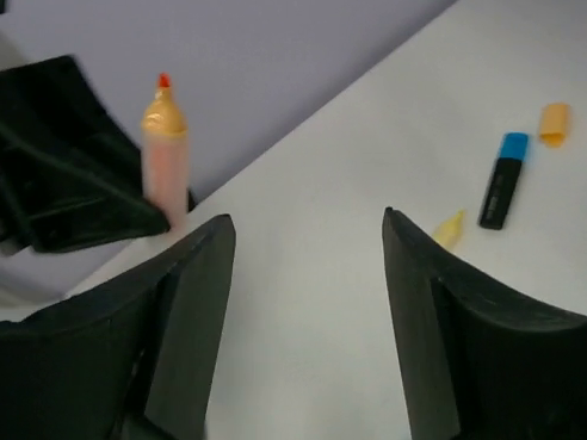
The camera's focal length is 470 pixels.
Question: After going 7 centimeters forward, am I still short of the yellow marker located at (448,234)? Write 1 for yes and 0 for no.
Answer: 1

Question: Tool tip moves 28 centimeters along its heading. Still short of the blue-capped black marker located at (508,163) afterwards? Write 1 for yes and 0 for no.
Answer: 0

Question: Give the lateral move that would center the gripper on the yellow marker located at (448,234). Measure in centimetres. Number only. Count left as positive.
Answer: -12.4

